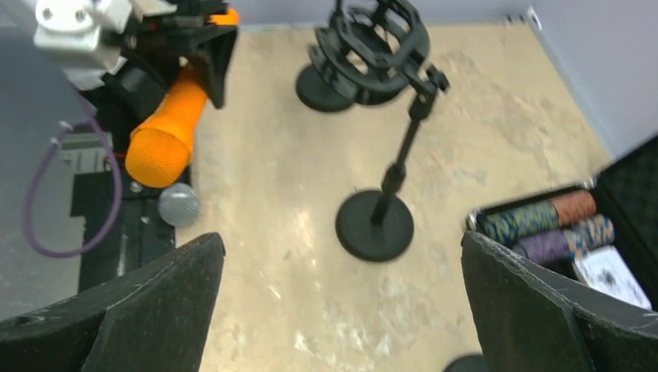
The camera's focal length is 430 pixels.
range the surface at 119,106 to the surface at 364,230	34 cm
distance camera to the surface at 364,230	59 cm
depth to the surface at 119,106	52 cm
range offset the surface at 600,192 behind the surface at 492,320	51 cm
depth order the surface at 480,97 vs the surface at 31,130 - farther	The surface at 480,97
